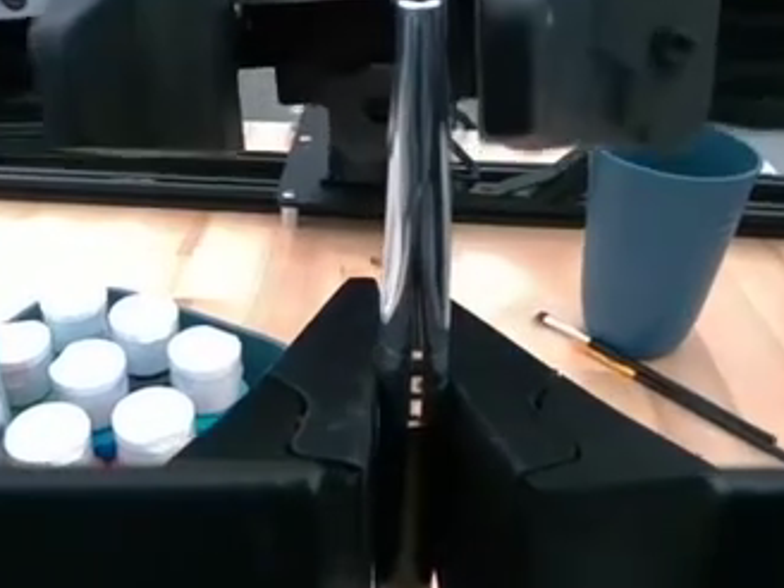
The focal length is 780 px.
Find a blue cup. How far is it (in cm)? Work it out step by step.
Pixel: (665, 194)
Edges: (590, 209), (720, 261)
Span in the image = sqrt((720 - 590)**2 + (261 - 209)**2) = 140 px
Actual span ~ 7.2 cm
Depth = focal length * actual span / span in the image = 780 * 7.2 / 140 = 40.1 cm
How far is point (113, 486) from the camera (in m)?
0.04
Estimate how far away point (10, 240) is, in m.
0.56
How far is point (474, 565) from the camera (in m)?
0.07
